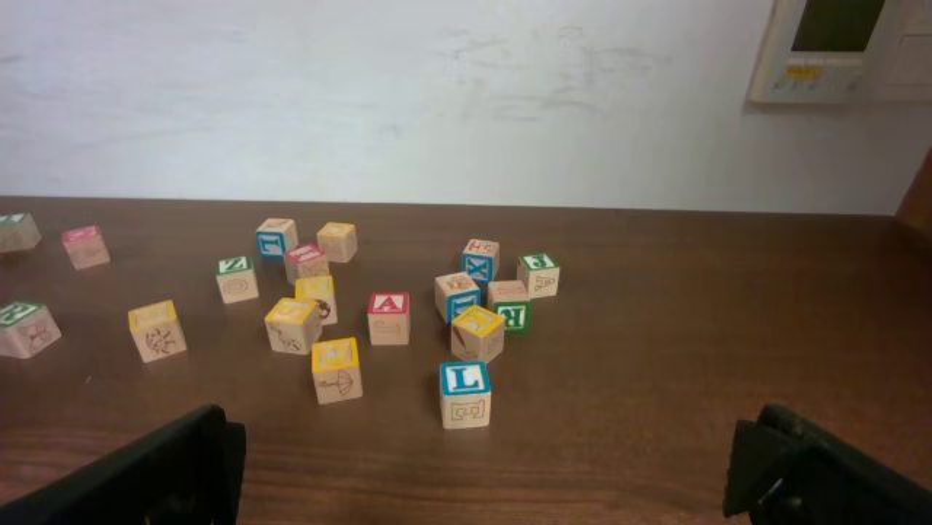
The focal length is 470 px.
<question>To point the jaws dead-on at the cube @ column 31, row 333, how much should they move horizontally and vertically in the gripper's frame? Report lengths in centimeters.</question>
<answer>33.4 centimeters left / 12.9 centimeters down</answer>
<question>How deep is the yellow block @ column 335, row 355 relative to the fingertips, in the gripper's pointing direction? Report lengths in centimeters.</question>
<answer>19.4 centimeters</answer>
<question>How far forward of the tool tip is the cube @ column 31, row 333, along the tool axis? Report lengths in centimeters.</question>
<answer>23.1 centimeters</answer>
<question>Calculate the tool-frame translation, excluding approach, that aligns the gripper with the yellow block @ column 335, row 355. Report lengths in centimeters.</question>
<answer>8.7 centimeters left / 12.1 centimeters down</answer>
